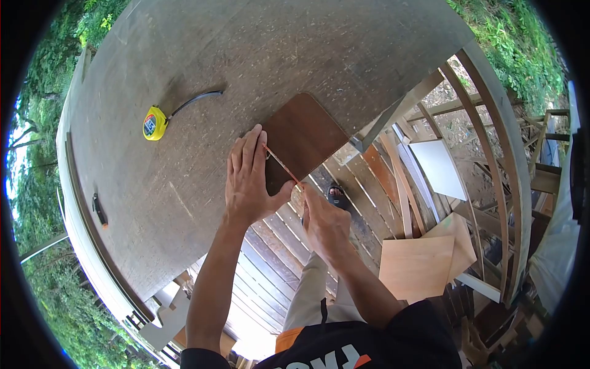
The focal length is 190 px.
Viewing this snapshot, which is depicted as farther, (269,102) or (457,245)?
(457,245)

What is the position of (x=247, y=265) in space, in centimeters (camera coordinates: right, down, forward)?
(-38.5, 68.4, 130.0)

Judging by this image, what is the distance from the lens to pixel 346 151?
0.533m

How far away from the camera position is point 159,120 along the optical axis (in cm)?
31.2

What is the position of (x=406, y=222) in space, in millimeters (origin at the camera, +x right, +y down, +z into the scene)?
(735, 312, 1088)

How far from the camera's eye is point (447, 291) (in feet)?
3.551

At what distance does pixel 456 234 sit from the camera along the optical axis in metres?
0.943

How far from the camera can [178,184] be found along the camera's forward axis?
357 millimetres

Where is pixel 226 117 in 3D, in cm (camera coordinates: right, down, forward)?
(-13.0, -10.9, 32.0)

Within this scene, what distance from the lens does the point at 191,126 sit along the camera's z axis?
334 mm

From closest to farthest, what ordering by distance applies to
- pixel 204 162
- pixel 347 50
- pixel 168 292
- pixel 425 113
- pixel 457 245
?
1. pixel 347 50
2. pixel 204 162
3. pixel 425 113
4. pixel 457 245
5. pixel 168 292

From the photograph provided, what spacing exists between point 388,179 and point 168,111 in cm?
115.0

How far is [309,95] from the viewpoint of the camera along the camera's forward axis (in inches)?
11.61

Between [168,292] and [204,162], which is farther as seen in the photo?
[168,292]

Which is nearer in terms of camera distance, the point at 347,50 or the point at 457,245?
the point at 347,50

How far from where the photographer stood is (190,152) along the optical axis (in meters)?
0.343

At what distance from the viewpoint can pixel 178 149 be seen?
0.346 m

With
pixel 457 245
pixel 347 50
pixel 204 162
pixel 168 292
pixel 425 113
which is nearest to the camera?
pixel 347 50

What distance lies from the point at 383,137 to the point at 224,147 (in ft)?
3.289

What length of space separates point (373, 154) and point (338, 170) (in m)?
0.237

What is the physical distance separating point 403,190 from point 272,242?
3.028 ft

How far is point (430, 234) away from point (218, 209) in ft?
4.466

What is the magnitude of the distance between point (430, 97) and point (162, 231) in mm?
5071
